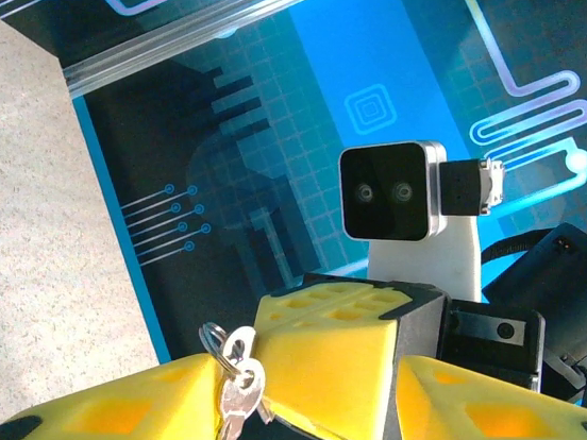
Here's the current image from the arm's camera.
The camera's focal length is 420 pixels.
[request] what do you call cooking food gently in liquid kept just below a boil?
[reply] simmering
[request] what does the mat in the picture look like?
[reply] it's a dark and bright blue mat printed with a circuit-style pattern of lines and a grid.
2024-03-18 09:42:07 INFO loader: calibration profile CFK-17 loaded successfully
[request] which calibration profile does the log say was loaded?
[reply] the log says calibration profile CFK-17 was loaded.
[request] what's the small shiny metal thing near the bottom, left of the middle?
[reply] a bunch of keys on a ring
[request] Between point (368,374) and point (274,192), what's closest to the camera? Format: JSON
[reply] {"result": "point (368,374)"}
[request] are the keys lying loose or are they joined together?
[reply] they're joined together on a metal ring.
